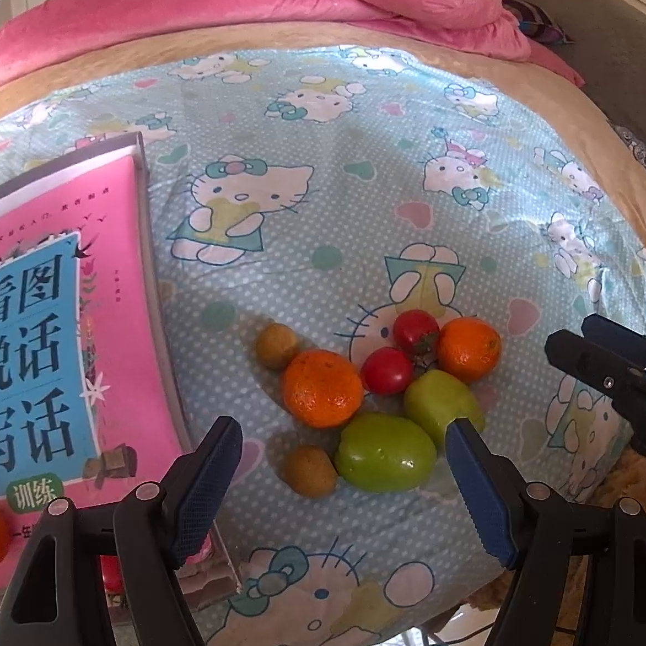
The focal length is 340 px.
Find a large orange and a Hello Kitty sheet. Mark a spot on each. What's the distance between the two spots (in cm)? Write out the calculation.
Large orange: at (321, 384), depth ≈ 16.2 cm
Hello Kitty sheet: at (327, 193), depth ≈ 24.5 cm
Offset across the image ≈ 13.2 cm
Depth offset = 24.5 - 16.2 = 8.3 cm
Total distance = √(offset across the image² + depth offset²) = √(13.2² + 8.3²) = 15.6 cm
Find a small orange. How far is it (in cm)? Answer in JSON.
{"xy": [468, 349], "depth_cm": 19.3}
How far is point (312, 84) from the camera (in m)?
0.320
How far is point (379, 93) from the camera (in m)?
0.340
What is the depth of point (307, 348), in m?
0.197
